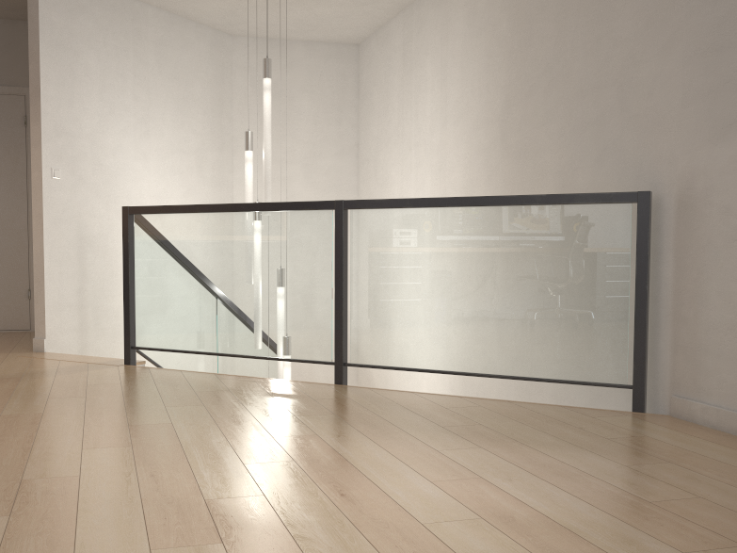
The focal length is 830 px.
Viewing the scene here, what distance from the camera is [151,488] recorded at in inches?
100

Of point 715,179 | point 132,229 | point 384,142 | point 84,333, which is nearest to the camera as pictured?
point 715,179

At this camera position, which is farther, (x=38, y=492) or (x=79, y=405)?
(x=79, y=405)

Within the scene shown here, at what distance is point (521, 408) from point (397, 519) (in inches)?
68.8

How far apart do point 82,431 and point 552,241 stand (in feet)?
7.52

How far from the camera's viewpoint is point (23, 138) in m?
7.21

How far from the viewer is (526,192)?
16.5ft

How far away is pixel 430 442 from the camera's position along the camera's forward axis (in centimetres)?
321

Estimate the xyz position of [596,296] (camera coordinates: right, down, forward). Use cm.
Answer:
(106, 9, 393)

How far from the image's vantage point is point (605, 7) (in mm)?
4261

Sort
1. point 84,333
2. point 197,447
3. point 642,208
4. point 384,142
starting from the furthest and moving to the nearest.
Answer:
point 384,142, point 84,333, point 642,208, point 197,447

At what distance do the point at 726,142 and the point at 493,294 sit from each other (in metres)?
1.25

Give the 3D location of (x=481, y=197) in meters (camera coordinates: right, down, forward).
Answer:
(0.55, -0.39, 4.15)

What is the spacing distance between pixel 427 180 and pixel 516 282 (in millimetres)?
2518

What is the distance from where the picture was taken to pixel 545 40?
15.8ft

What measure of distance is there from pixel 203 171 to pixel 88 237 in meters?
1.51

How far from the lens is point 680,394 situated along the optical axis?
3.72 meters

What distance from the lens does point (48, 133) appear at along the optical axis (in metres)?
5.84

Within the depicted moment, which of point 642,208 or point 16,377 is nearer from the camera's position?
point 642,208

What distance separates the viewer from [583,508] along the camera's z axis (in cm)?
241

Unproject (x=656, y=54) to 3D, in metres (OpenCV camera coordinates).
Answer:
(1.31, -1.01, 3.89)

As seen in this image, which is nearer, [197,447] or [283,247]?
[197,447]

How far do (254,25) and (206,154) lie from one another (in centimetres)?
120
